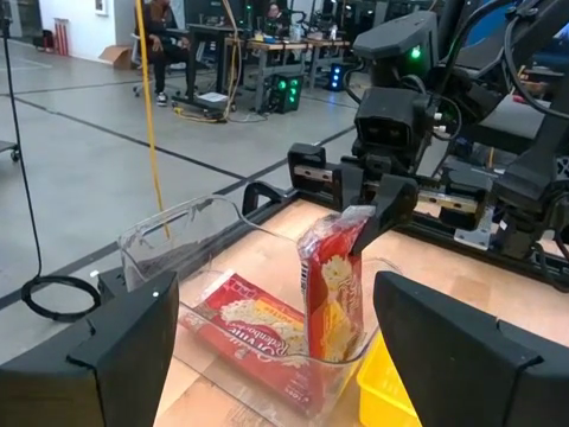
1. How much farther forward along the tool axis is the red popcorn packet seen at [330, 274] than the fingertips (cm)?
17.2 centimetres.
2. Which way, and how far, should the hand shift sideways to be centered on the red popcorn packet seen at [330, 274] (cm)?
Right 6.0 centimetres.
